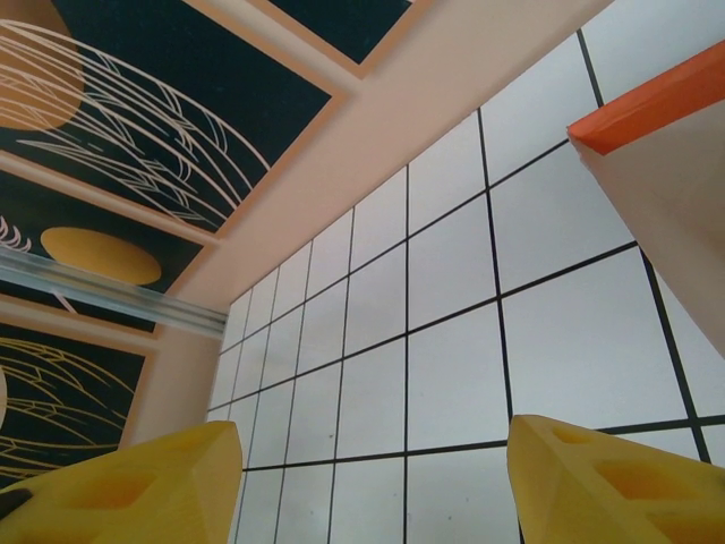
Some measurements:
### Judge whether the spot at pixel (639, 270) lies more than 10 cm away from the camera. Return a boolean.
True

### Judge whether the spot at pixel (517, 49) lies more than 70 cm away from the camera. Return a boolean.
False

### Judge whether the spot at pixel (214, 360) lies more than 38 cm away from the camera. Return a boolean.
True

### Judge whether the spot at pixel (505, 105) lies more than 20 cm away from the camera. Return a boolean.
True

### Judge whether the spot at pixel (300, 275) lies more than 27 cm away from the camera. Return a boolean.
True

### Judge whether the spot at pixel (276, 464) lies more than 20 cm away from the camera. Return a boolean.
True

